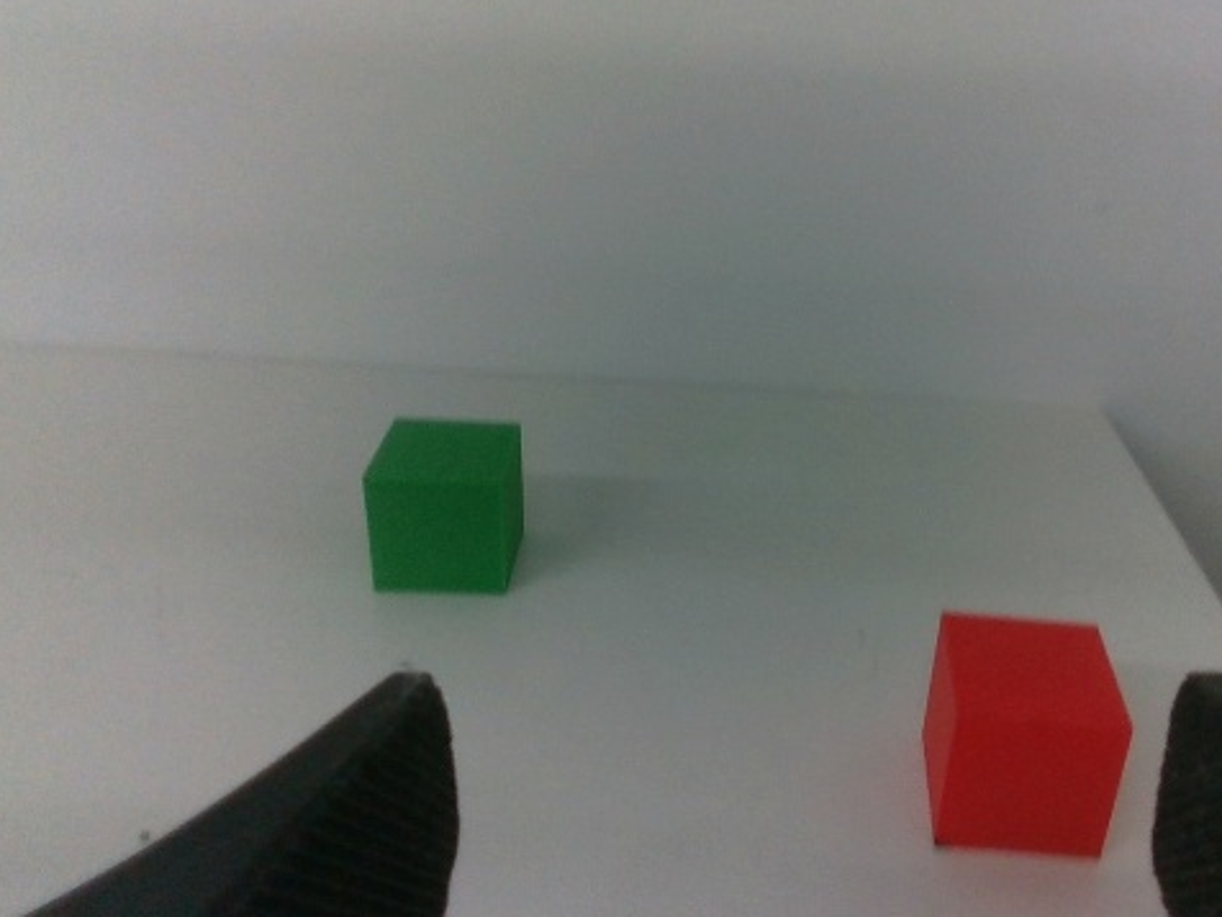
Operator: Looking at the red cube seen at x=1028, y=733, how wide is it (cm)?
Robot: About 6.2 centimeters.
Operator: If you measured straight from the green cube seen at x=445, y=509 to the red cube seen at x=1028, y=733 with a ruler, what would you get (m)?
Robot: approx 0.228 meters
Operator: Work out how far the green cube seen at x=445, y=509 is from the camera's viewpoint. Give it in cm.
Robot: About 43.7 centimeters.
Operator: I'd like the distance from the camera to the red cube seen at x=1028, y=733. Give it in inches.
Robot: 13.1 inches.
